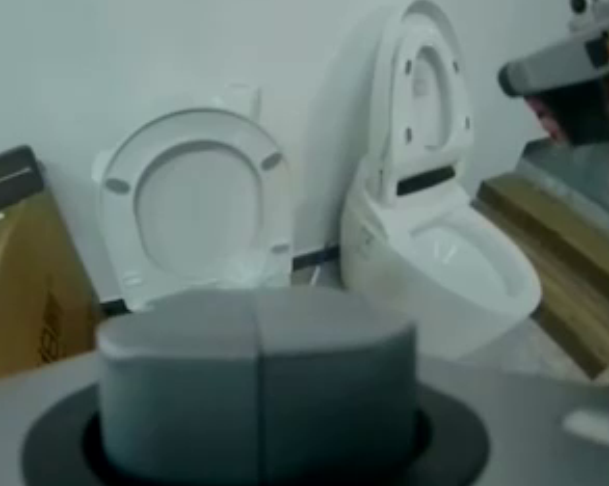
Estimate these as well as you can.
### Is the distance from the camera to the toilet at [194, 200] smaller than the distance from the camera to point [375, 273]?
Yes

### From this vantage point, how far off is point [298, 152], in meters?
Close to 0.937 m.

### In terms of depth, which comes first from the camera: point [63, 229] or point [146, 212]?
The closer one is point [146, 212].

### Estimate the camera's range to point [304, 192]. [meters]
Maybe 1.057 m.

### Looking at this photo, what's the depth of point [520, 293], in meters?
Looks like 0.801 m.

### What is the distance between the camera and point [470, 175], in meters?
Roughly 1.545 m from the viewpoint.

